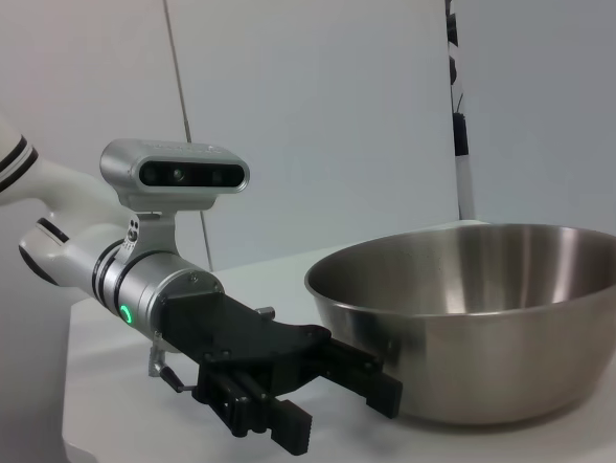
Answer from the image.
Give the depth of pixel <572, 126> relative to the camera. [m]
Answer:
Close to 0.767 m.
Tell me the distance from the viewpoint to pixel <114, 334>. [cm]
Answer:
About 76.5 cm.
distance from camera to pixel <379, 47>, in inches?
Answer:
That's 38.9 in.
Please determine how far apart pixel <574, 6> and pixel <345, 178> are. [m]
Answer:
About 0.412 m.
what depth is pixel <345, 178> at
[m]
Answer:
Looks like 1.009 m.
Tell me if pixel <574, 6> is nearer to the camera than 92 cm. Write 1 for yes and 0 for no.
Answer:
1
